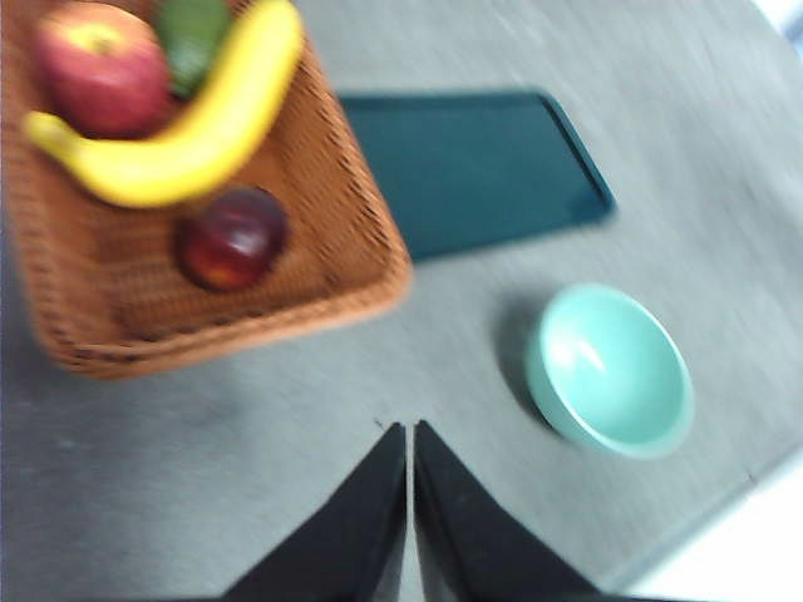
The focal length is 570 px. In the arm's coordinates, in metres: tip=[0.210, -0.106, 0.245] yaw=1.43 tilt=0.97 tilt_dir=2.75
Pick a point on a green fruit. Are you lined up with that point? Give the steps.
Green fruit: pixel (192, 38)
Going straight down, the gripper lands at: (272, 575)
Error right in the image: about -0.099 m
Error up in the image: about 0.301 m
Image right, in the arm's axes = (cos(yaw), sin(yaw)) = (cos(1.43), sin(1.43)) = (0.140, 0.990)
Image up, in the arm's axes = (-sin(yaw), cos(yaw)) = (-0.990, 0.140)
Move = error right * image right + error up * image up = -0.099 * (0.140, 0.990) + 0.301 * (-0.990, 0.140) = (-0.312, -0.056) m
Target = tip + move = (0.210, -0.106) + (-0.312, -0.056) = (-0.102, -0.162) m
Distance to move = sqrt((-0.312)^2 + (-0.056)^2) = 0.317 m
Lined up (within 0.02 m)? 0.317 >= 0.02, so no
